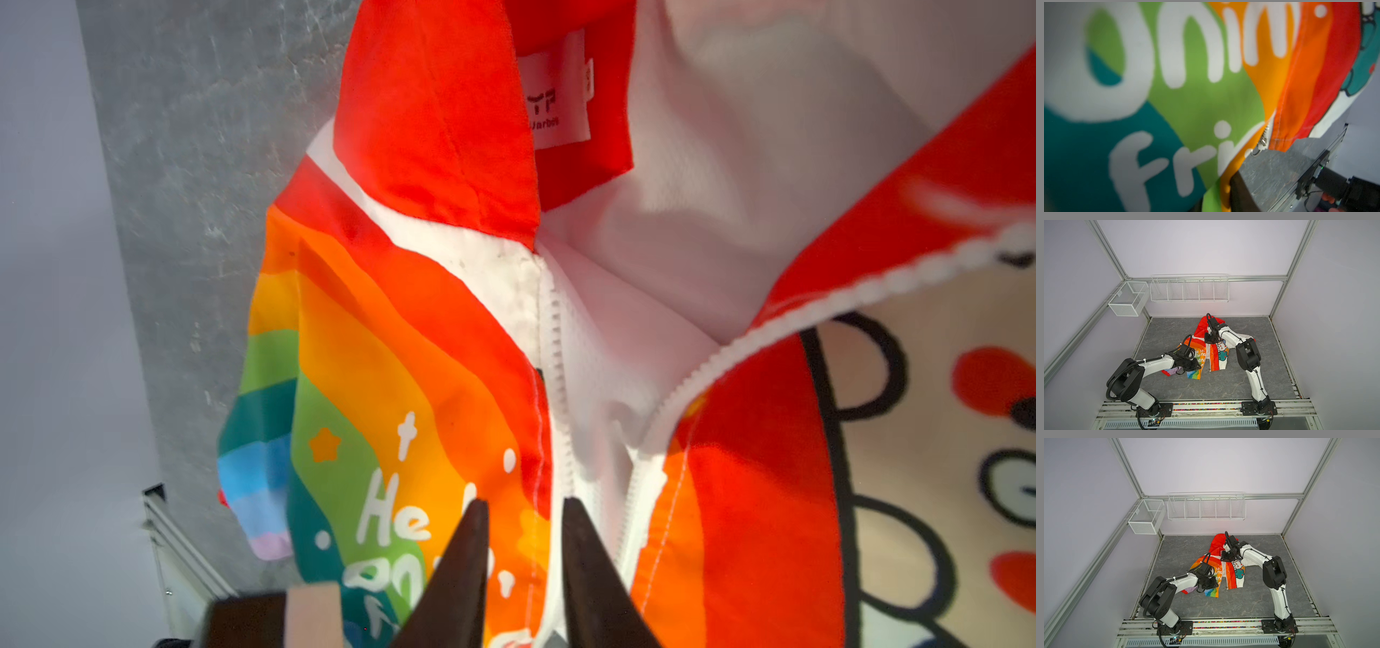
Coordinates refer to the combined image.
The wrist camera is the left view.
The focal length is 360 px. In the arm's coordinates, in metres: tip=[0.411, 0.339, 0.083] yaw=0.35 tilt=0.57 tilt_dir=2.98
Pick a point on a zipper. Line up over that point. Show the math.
Zipper: at (555, 359)
Where the gripper would land: (572, 446)
Gap right in the image ≈ -0.006 m
Gap up in the image ≈ 0.029 m
Image right, in the arm's axes = (cos(yaw), sin(yaw)) = (cos(0.35), sin(0.35)) = (0.939, 0.343)
Image up, in the arm's axes = (-sin(yaw), cos(yaw)) = (-0.343, 0.939)
Move = gap right * image right + gap up * image up = -0.006 * (0.939, 0.343) + 0.029 * (-0.343, 0.939) = (-0.016, 0.025) m
Target = tip + move = (0.411, 0.339) + (-0.016, 0.025) = (0.395, 0.364) m
Distance to move = sqrt((-0.016)^2 + 0.025^2) = 0.030 m
Lined up before moving (within 0.02 m)? 0.030 >= 0.02, so no
